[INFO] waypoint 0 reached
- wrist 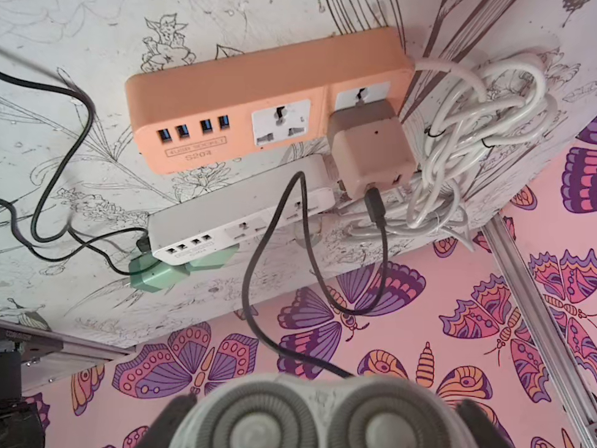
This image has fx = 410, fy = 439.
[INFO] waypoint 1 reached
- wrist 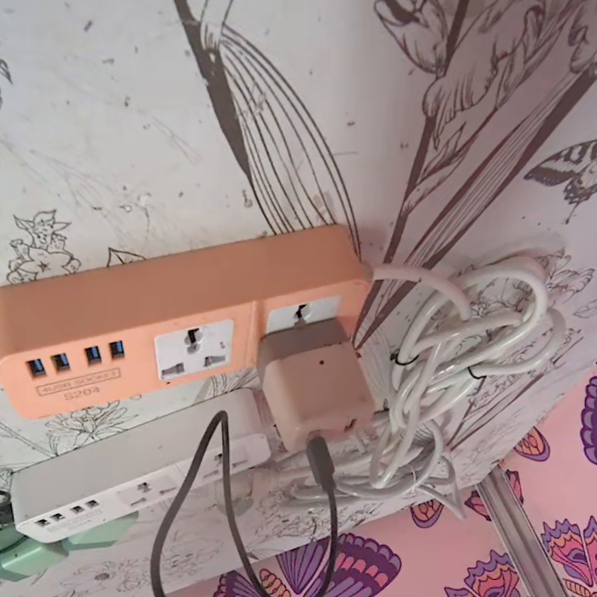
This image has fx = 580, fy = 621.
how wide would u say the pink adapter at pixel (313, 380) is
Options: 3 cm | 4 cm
4 cm
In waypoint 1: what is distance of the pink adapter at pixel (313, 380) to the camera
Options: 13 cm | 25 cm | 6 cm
25 cm
